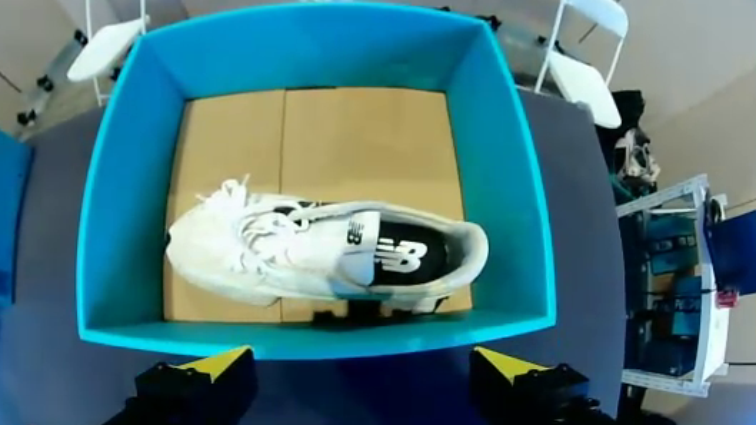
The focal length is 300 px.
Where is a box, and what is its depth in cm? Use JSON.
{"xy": [296, 45], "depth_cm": 26.7}
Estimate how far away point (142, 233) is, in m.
0.253
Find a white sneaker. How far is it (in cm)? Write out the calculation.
Location: (259, 249)
Edge pixels: (319, 300), (334, 203)
Apparent size = sqrt((334 - 319)**2 + (300 - 203)**2) = 98 px
Real size ~ 7.2 cm
Depth = focal length * real size / apparent size = 300 * 7.2 / 98 = 22.0 cm
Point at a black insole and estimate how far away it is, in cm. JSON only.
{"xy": [410, 252], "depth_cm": 27.7}
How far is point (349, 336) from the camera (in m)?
0.201
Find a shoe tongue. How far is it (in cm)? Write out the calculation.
Location: (337, 245)
Edge pixels: (330, 275), (337, 216)
Apparent size = sqrt((337 - 330)**2 + (275 - 216)**2) = 59 px
Real size ~ 4.4 cm
Depth = focal length * real size / apparent size = 300 * 4.4 / 59 = 22.4 cm
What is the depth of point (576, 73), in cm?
91.0
